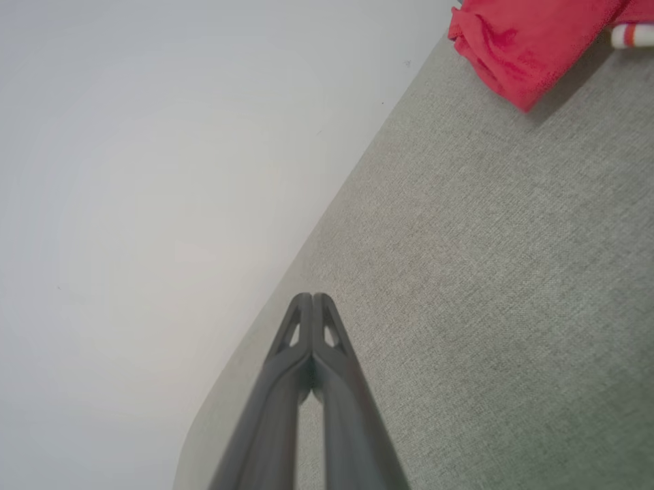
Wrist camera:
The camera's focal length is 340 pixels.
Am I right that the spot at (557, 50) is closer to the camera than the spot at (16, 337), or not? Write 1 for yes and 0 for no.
1
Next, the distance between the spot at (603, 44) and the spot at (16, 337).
roughly 83.0 cm
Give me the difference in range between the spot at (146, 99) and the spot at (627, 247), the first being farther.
roughly 33.5 cm
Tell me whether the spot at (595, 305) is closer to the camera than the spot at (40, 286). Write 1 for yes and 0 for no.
1
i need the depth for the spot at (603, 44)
roughly 16.6 cm
